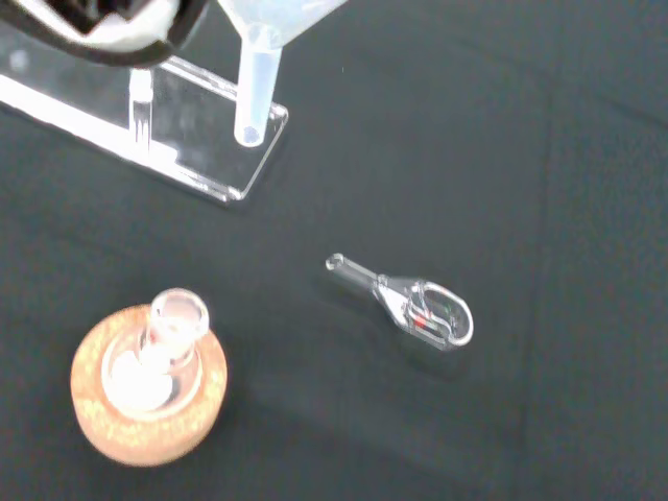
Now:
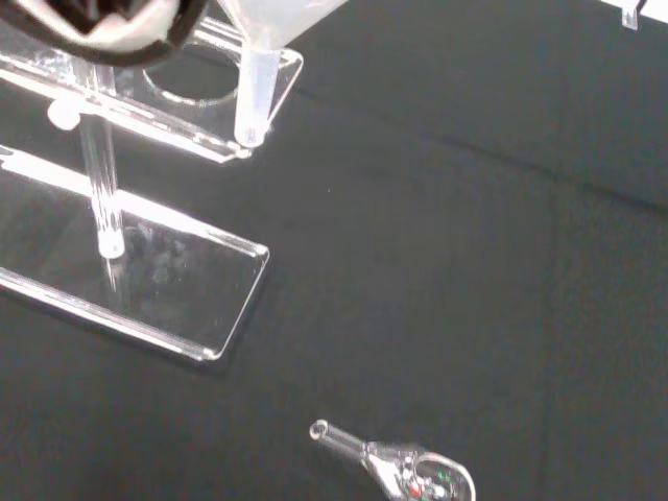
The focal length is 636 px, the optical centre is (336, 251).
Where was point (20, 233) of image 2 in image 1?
[53, 72]
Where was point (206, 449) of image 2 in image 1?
[231, 270]
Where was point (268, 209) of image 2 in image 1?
[287, 77]
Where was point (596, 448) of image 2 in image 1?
[581, 303]
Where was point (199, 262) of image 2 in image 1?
[223, 115]
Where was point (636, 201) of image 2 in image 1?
[626, 106]
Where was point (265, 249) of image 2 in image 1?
[284, 111]
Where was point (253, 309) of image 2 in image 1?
[273, 161]
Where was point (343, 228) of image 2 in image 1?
[357, 101]
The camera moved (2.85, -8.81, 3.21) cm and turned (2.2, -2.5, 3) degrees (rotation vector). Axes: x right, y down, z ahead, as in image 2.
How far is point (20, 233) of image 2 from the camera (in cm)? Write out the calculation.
Match in image 1: (53, 72)
Lens distortion: small
With the camera's turn undone = (53, 72) rotated by (-2.2, 2.5, -3) degrees = (80, 115)
Disparity in y = 115 − 233 = -118 px
Pixels from centre = 115 − 251 = -136 px
Depth = (focal length × move down − pixels from centre × move ahead) ÷ disparity = (636 × (-8.81) − (-136) × 3.21) ÷ (-118) = (-5603.16 − (-436.56)) ÷ (-118) = -5166.6 ÷ (-118) = 43.8 cm
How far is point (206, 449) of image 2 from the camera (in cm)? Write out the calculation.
Match in image 1: (231, 270)
Lens distortion: small
With the camera's turn undone = (231, 270) rotated by (-2.2, 2.5, -3) degrees = (261, 299)
Disparity in y = 299 − 449 = -150 px
Pixels from centre = 299 − 251 = 48 px
Depth = (focal length × move down − pixels from centre × move ahead) ÷ disparity = (636 × (-8.81) − 48 × 3.21) ÷ (-150) = (-5603.16 − 154.08) ÷ (-150) = -5757.24 ÷ (-150) = 38.4 cm
